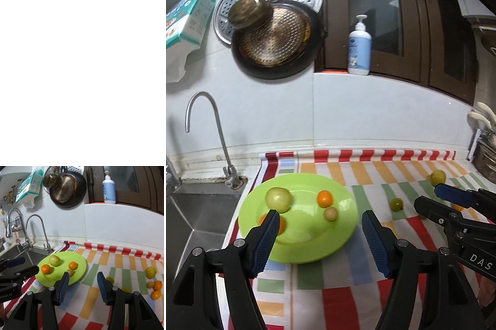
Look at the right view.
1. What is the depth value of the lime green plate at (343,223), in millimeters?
approximately 252 millimeters
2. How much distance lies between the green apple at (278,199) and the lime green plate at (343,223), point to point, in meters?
approximately 0.120 meters
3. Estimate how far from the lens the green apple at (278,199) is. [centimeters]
approximately 25.7 centimeters
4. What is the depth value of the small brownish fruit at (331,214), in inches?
approximately 10.2 inches
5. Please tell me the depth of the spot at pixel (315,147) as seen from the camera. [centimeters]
approximately 43.8 centimeters
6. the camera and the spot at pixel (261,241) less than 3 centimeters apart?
no
